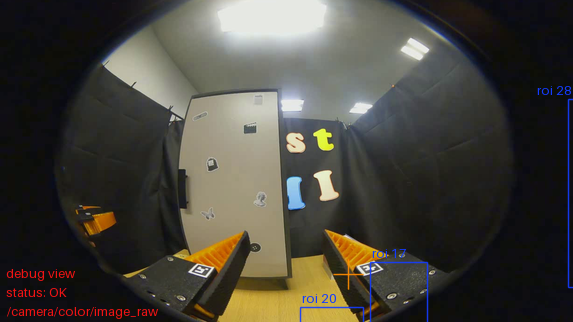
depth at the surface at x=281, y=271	42.3 centimetres
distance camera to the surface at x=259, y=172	49.9 centimetres
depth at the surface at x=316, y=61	181.3 centimetres
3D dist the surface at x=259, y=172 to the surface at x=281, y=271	44.3 centimetres
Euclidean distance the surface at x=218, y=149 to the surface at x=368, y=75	275.2 centimetres
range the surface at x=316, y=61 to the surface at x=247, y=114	209.2 centimetres
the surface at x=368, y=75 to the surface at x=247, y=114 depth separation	136.8 centimetres
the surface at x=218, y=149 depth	49.8 centimetres
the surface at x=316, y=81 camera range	228.7 centimetres
